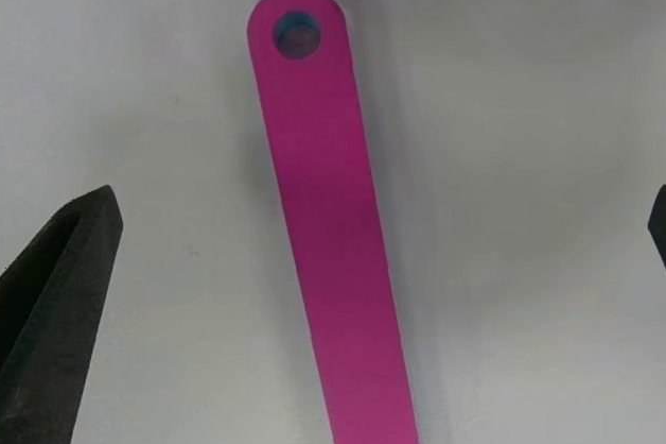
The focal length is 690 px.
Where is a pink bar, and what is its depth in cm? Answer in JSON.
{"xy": [310, 101], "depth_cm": 13.9}
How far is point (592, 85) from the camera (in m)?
0.154
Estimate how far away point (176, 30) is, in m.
0.145
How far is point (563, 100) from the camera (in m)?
0.154
